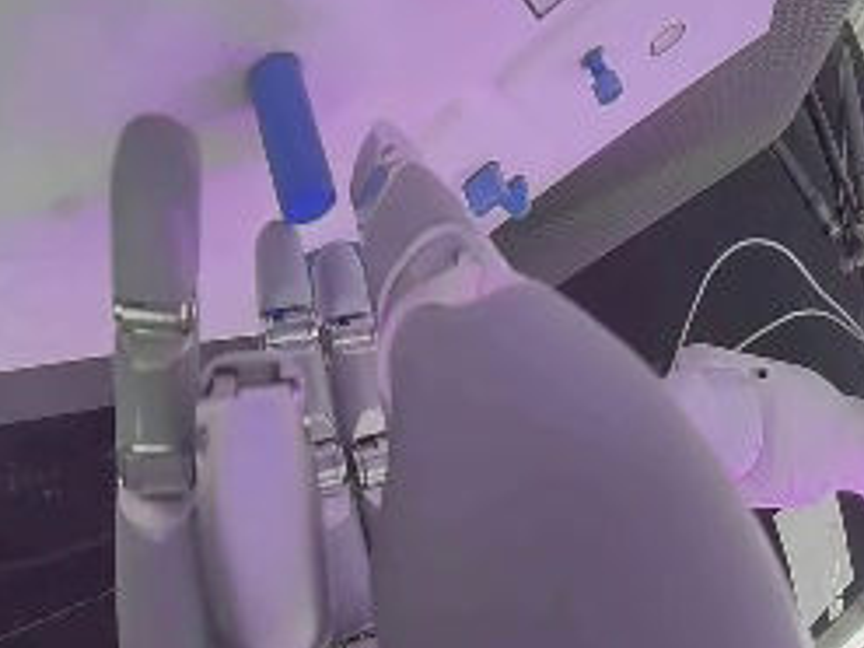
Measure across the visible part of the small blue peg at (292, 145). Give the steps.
Real size ≈ 4.5 cm
Edge pixels: (269, 53), (313, 223)
Apparent size = √((313 − 269)² + (223 − 53)²) = 176 px
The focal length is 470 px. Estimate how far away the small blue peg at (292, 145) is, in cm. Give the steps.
Depth = focal length × real size / apparent size = 470 × 4.5 / 176 = 12.0 cm
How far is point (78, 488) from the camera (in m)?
0.581
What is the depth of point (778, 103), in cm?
43.6
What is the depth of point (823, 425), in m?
0.350
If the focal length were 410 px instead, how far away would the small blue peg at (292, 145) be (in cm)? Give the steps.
Depth = focal length × real size / apparent size = 410 × 4.5 / 176 = 10.5 cm
